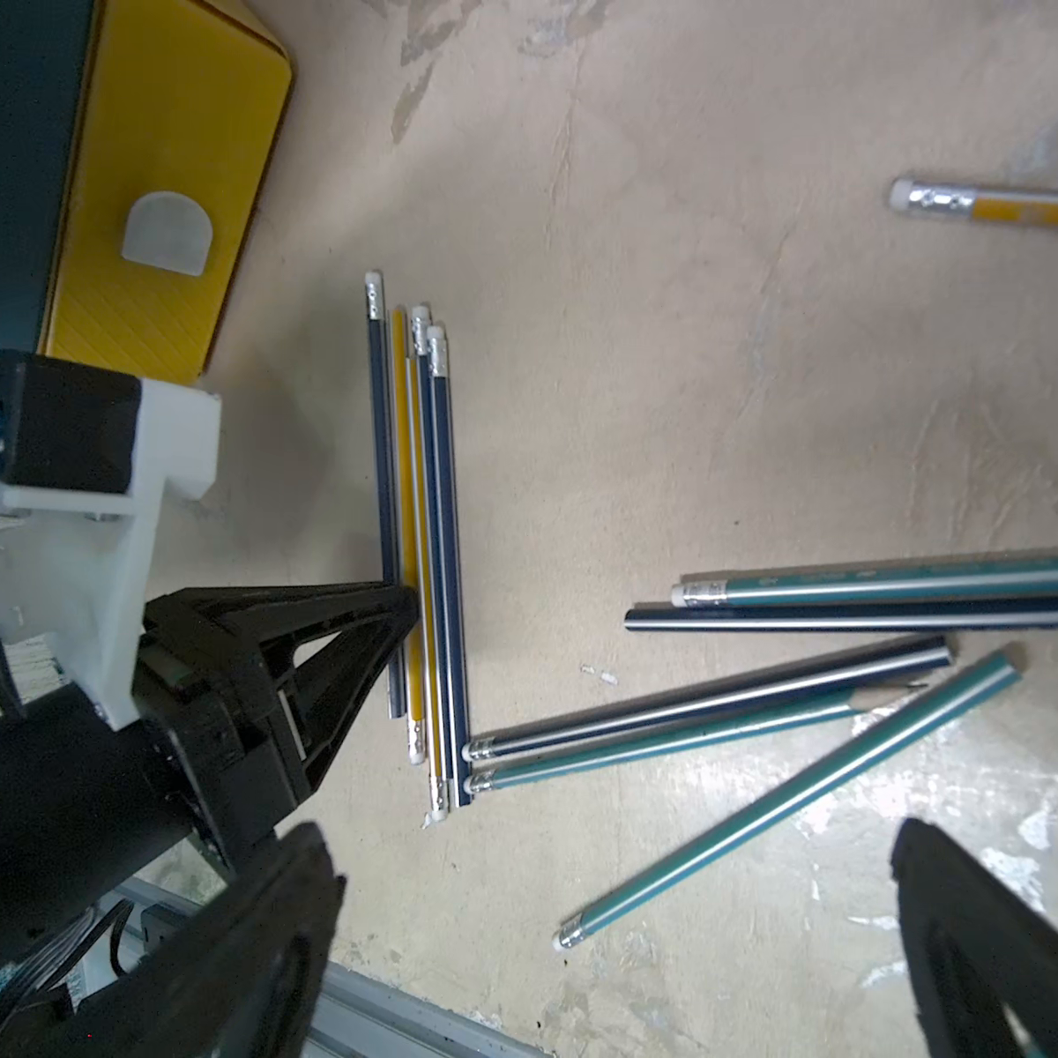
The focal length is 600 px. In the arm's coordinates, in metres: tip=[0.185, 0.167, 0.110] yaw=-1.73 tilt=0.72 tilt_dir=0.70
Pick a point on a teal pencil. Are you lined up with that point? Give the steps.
Teal pencil: at (783, 796)
Where the gripper would land if it went straight down: (796, 706)
Gap right in the image ≈ -0.005 m
Gap up in the image ≈ -0.027 m
Image right, in the arm's axes = (cos(yaw), sin(yaw)) = (cos(-1.73), sin(-1.73)) = (-0.159, -0.987)
Image up, in the arm's axes = (-sin(yaw), cos(yaw)) = (0.987, -0.159)
Move = gap right × image right + gap up × image up = -0.005 × (-0.159, -0.987) + (-0.027) × (0.987, -0.159) = (-0.026, 0.009) m
New position = tip + move = (0.185, 0.167) + (-0.026, 0.009) = (0.159, 0.176) m
Distance to move = √((-0.026)² + 0.009²) = 0.028 m
Lined up (within 0.02 m)? 0.028 ≥ 0.02, so no
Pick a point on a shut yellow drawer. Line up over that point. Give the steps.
Shut yellow drawer: at (160, 182)
Where the gripper would land if it went straight down: (796, 706)
Gap right in the image ≈ -0.287 m
Gap up in the image ≈ 0.196 m
Image right, in the arm's axes = (cos(yaw), sin(yaw)) = (cos(-1.73), sin(-1.73)) = (-0.159, -0.987)
Image up, in the arm's axes = (-sin(yaw), cos(yaw)) = (0.987, -0.159)
Move = gap right × image right + gap up × image up = -0.287 × (-0.159, -0.987) + 0.196 × (0.987, -0.159) = (0.239, 0.252) m
New position = tip + move = (0.185, 0.167) + (0.239, 0.252) = (0.424, 0.419) m
Distance to move = √(0.239² + 0.252²) = 0.347 m
Lined up before the move (within 0.02 m)? 0.347 ≥ 0.02, so no
